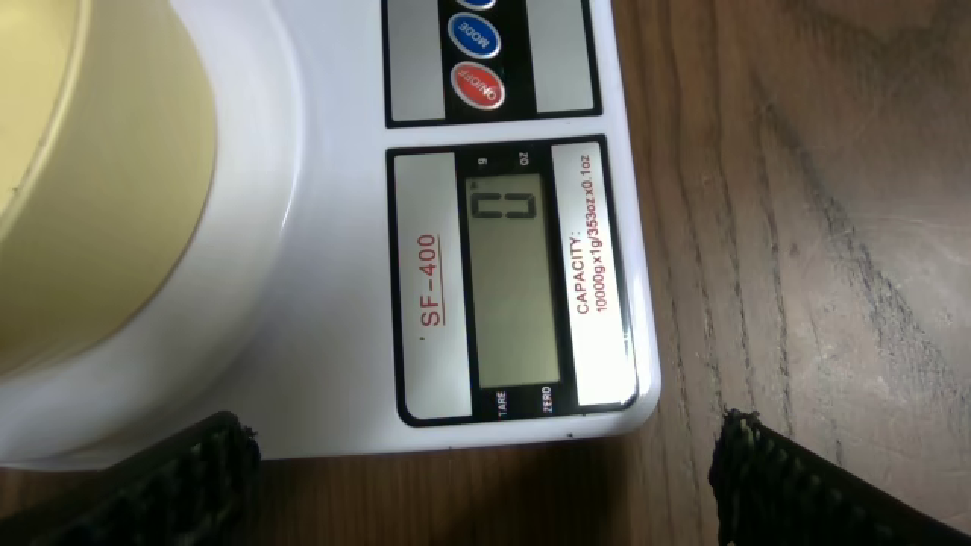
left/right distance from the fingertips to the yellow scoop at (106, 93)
left 5.8 cm
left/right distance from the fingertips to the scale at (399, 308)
left 2.0 cm
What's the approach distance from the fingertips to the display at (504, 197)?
roughly 5.0 cm
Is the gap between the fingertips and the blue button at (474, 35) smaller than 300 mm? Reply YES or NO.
YES
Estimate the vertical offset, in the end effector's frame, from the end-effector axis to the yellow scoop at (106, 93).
up 6.4 cm
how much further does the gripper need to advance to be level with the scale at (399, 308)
roughly 3.3 cm
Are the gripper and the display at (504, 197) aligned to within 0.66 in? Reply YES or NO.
NO
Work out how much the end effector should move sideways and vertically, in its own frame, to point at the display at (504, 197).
right 0.5 cm, then up 3.5 cm
